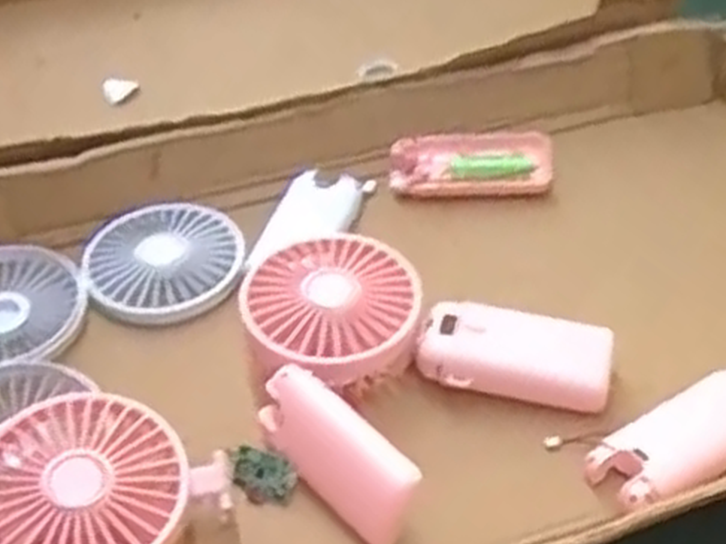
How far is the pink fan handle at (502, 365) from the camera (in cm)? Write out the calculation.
Endpoints: (418, 337), (611, 375)
Real size ≈ 9.8 cm
Apparent size = √((611 - 418)² + (375 - 337)²) = 197 px
Focal length ≈ 970 px
Distance = focal length × real size / apparent size = 970 × 9.8 / 197 = 48.3 cm
